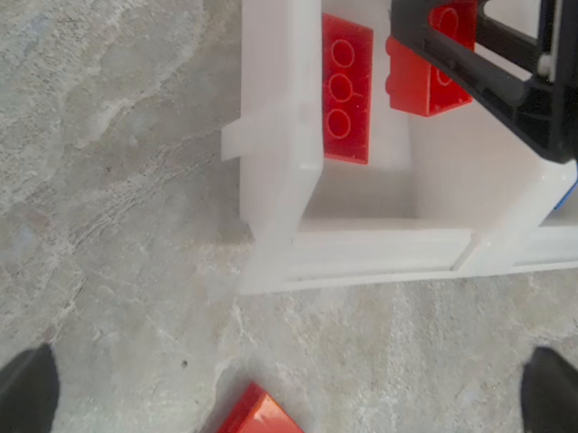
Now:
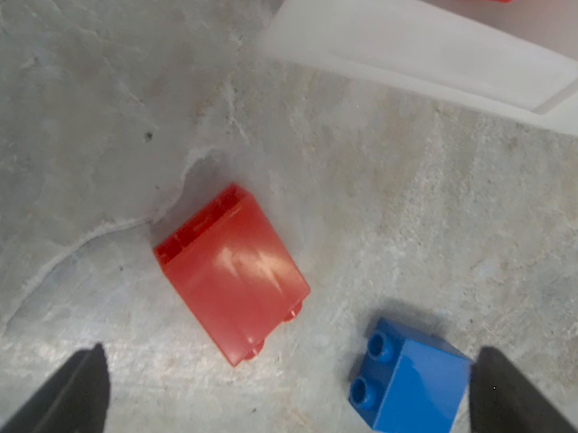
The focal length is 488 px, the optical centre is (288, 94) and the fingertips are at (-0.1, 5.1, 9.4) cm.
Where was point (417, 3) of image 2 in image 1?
[340, 233]
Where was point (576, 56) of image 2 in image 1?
[466, 224]
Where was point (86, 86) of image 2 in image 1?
[137, 339]
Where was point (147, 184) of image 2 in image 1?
[189, 401]
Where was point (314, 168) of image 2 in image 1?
[310, 351]
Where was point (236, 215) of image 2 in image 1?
[258, 411]
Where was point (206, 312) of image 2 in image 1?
out of view
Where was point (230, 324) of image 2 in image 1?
out of view
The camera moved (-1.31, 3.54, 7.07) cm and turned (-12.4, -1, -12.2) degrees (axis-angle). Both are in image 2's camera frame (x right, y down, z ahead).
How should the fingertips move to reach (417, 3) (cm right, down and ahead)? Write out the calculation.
Same point in image 1: (340, 233)
Lens distortion: small, but non-square pixels can throw off triangulation
Depth ≈ 12.8 cm
Right of the camera ≈ 3.4 cm
Down from the camera ≈ -2.2 cm
Offset = (right, down, depth) - fingertips = (3.4, -2.2, 12.8) - (-0.1, 5.1, 9.4) = (3.5, -7.3, 3.4) cm
Between the fingers? no
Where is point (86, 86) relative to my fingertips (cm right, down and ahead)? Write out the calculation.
Same point in image 1: (137, 339)
Lens distortion: small, but non-square pixels can throw off triangulation
Depth ≈ 13.6 cm
Right of the camera = (x - centre x) × depth / focal length = (86 - 288) × 13.6 / 488 = -5.6 cm
Down from the camera = (y - centre y) × depth / focal length = (86 - 94) × 13.6 / 488 = -0.2 cm
Offset = (right, down, depth) - fingertips = (-5.6, -0.2, 13.6) - (-0.1, 5.1, 9.4) = (-5.5, -5.3, 4.2) cm
Between the fingers? no
